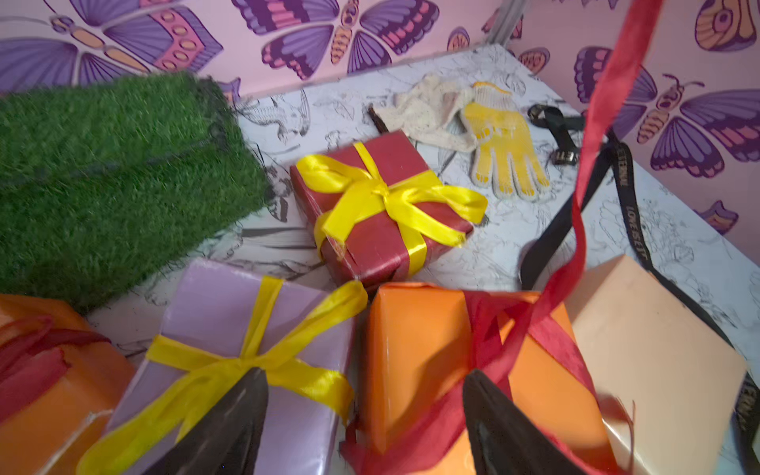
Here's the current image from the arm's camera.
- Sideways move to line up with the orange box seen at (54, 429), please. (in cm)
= 17.5 to the left
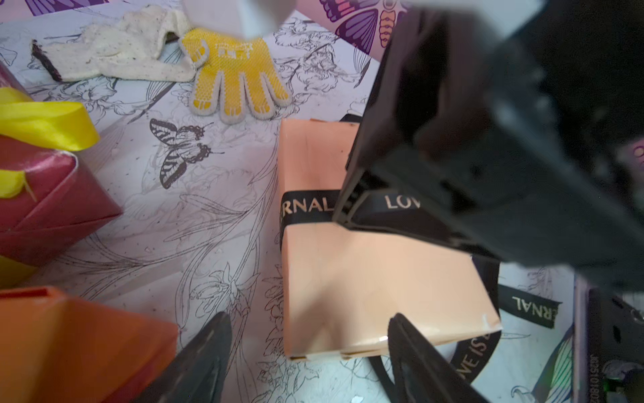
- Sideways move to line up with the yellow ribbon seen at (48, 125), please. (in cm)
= 14.6 to the left
